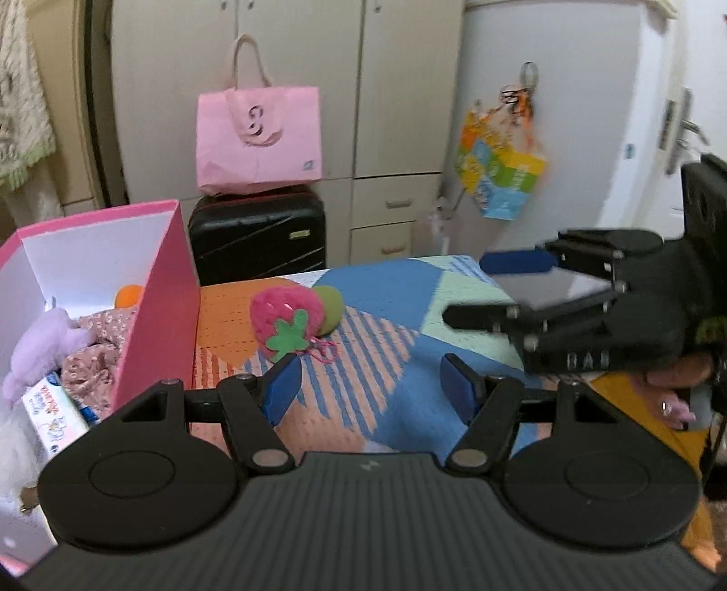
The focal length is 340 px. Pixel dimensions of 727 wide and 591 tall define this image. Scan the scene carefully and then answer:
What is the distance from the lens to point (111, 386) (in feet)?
0.571

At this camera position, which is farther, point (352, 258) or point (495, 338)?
point (352, 258)

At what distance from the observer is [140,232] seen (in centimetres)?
25.5

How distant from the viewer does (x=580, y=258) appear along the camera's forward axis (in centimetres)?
19.4

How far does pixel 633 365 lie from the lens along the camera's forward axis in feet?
0.362

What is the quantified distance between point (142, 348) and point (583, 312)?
8.81 inches

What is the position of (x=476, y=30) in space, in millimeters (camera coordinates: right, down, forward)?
(354, -817, 841)

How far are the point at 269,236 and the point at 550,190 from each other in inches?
27.34

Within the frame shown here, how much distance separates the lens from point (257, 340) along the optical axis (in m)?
0.265

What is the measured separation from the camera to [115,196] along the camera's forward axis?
930 millimetres

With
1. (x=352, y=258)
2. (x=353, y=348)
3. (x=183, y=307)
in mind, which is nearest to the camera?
(x=183, y=307)

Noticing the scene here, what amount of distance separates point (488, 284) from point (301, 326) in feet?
0.786

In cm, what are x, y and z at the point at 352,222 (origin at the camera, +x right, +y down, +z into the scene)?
(-5.1, -19.9, 115.4)

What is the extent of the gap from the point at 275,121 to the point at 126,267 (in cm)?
62.1

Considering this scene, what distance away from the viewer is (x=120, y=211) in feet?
0.783

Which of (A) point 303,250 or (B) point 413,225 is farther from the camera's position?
(B) point 413,225

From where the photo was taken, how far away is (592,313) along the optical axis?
144 millimetres

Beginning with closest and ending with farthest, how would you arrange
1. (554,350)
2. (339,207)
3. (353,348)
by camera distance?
(554,350) < (353,348) < (339,207)

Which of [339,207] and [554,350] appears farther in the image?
[339,207]

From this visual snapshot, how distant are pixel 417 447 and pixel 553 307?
0.136m

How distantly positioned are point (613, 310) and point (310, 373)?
219 millimetres

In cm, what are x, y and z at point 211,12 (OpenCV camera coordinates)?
(-39.9, -68.8, 59.1)

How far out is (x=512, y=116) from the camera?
740 mm
